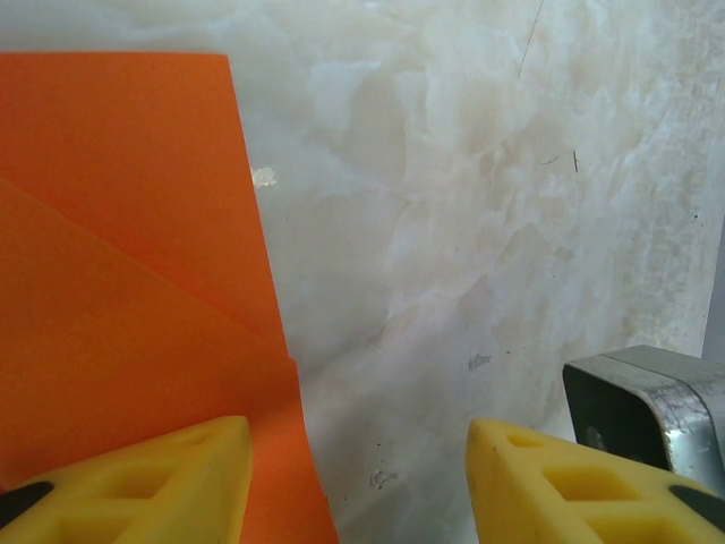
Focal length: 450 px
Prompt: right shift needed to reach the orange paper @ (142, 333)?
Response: No.

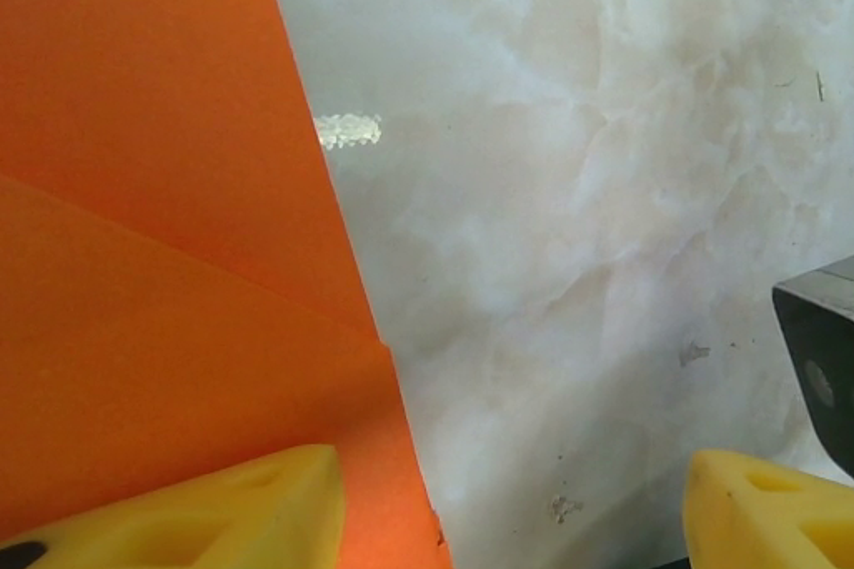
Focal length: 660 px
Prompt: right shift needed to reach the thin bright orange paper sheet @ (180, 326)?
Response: No.

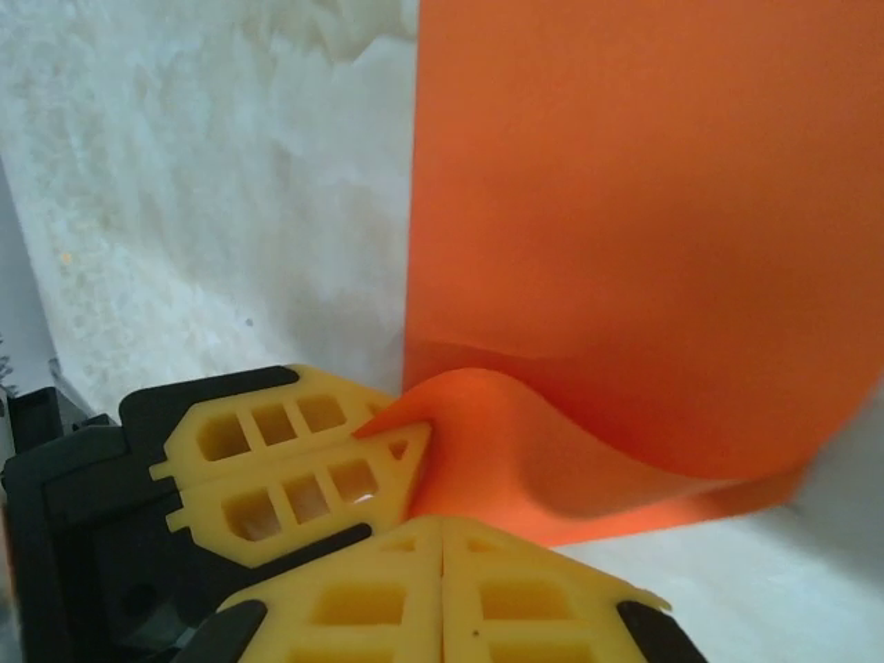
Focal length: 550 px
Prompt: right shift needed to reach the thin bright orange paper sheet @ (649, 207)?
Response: Yes.

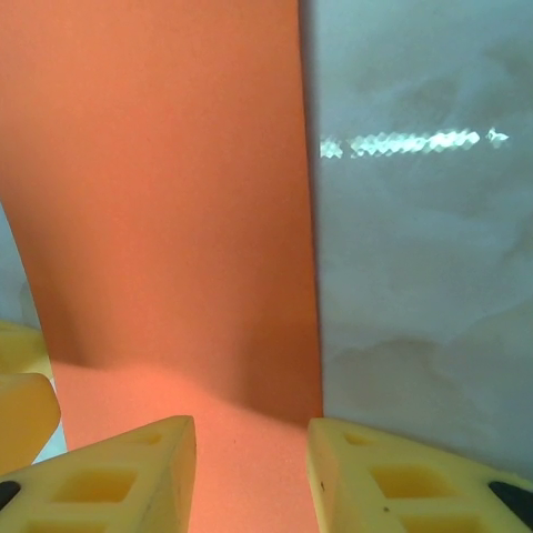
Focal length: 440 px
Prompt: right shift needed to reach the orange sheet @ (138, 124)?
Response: No.

